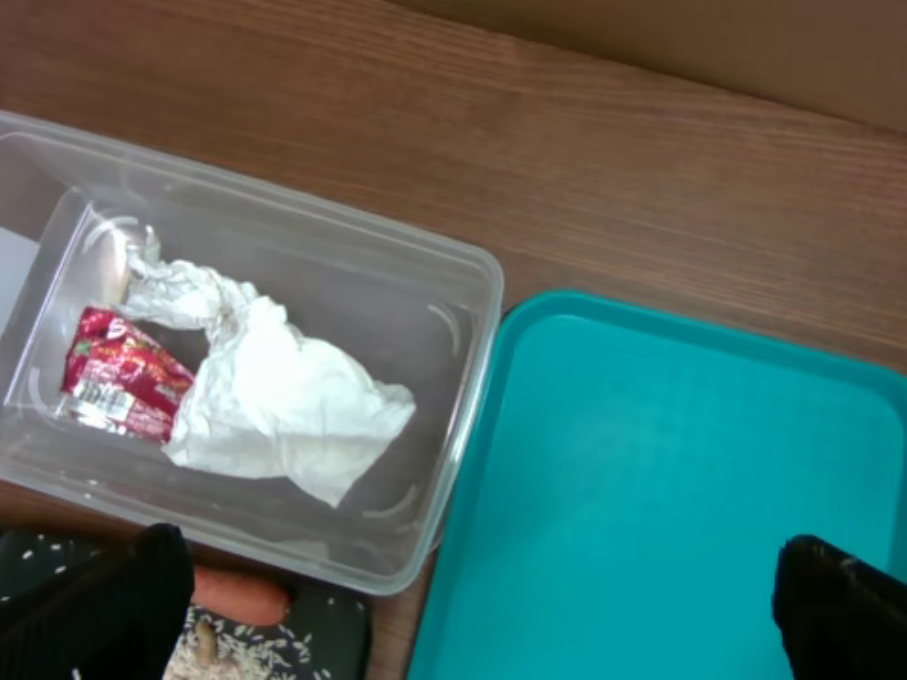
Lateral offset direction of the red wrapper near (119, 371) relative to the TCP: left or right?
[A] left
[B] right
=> [A] left
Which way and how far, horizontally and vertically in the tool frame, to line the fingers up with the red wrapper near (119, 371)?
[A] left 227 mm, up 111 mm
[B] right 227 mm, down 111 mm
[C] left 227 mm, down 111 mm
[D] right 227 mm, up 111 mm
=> [C] left 227 mm, down 111 mm
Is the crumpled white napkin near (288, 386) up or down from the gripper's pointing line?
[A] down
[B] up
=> [A] down
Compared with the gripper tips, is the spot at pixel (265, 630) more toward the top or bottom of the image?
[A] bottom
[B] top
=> [A] bottom
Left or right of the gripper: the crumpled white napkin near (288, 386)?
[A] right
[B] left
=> [B] left
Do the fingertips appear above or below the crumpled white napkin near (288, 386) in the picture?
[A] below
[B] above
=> [A] below
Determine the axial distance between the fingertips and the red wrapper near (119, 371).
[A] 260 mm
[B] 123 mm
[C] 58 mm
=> [A] 260 mm
